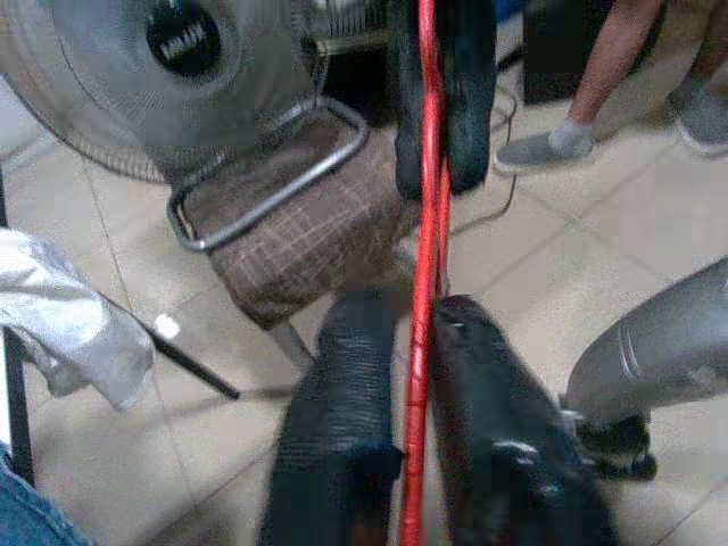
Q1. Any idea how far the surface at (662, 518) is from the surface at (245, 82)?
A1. 95.8 centimeters

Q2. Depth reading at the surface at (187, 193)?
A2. 96.1 centimeters

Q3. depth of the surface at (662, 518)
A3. 71.8 centimeters

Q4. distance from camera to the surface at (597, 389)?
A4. 47.2 centimeters

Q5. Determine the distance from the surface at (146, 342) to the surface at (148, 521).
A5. 71.9 centimeters

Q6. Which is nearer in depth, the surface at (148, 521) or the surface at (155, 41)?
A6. the surface at (155, 41)

